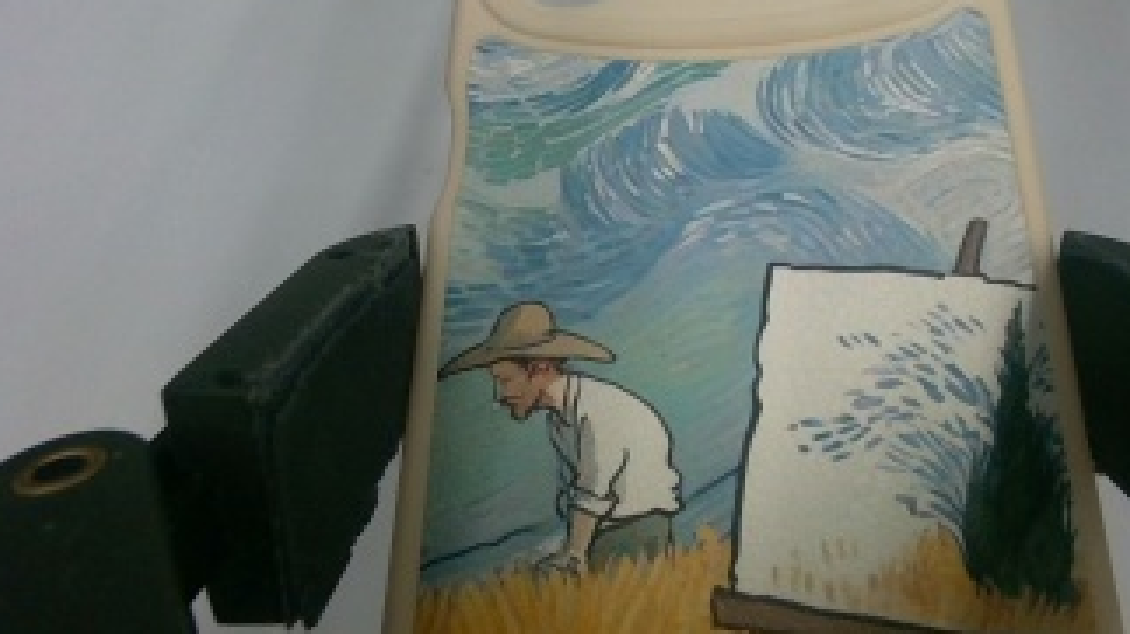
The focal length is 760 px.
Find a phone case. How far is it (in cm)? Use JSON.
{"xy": [746, 439], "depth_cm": 7.8}
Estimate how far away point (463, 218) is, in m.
0.089
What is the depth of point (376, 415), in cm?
7.5
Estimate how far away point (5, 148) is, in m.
0.230
